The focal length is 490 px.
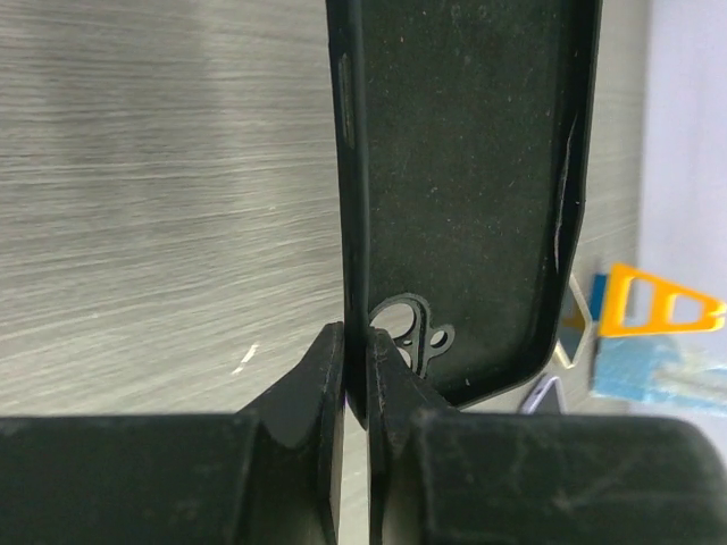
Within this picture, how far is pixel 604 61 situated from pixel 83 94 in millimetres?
599

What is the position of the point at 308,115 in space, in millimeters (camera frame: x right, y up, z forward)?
(-36, 102, 318)

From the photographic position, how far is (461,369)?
156mm

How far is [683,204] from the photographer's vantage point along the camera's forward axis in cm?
73.0

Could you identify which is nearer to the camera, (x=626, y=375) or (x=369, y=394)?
(x=369, y=394)

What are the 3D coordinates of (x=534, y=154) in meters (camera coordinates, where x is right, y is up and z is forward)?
(0.050, 0.034, 0.143)

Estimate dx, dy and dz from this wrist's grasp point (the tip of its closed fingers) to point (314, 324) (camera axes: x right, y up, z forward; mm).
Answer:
(-30, -17, 190)

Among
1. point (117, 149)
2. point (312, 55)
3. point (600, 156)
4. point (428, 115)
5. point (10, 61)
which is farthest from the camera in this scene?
point (600, 156)

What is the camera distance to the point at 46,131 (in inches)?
8.74

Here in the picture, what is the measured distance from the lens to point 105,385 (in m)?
0.251

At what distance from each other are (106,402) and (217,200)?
0.124 metres

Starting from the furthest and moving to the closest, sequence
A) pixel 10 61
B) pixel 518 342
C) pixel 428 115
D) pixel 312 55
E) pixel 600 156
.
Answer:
pixel 600 156, pixel 312 55, pixel 10 61, pixel 518 342, pixel 428 115

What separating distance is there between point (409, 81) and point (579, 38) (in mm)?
59

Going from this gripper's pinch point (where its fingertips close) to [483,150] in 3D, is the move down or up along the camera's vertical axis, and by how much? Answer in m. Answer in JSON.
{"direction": "up", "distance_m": 0.052}

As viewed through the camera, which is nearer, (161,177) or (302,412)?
(302,412)

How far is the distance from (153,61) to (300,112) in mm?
93

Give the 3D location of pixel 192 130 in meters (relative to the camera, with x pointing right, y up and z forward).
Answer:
(-0.094, 0.078, 0.268)

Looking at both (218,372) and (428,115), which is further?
(218,372)

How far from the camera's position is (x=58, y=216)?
0.752 ft

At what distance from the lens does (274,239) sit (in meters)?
0.310

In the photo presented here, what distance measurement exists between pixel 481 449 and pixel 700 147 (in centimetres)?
84.2

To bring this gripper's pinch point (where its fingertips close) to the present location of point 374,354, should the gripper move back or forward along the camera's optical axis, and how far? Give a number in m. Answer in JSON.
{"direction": "back", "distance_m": 0.036}

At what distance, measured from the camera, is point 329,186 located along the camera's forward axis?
1.101 ft

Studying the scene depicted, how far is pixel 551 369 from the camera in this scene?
1.945ft

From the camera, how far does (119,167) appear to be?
24.5 centimetres

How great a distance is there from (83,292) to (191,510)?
0.244 m

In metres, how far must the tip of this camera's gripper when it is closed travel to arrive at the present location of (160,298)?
0.158
